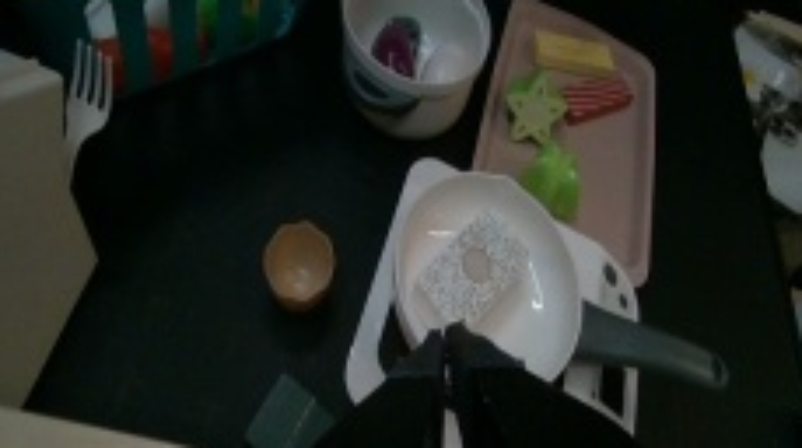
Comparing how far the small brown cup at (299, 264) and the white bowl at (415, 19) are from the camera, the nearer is the small brown cup.
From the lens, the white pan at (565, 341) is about 12.6 inches away.
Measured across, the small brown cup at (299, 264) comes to 1.7 inches.
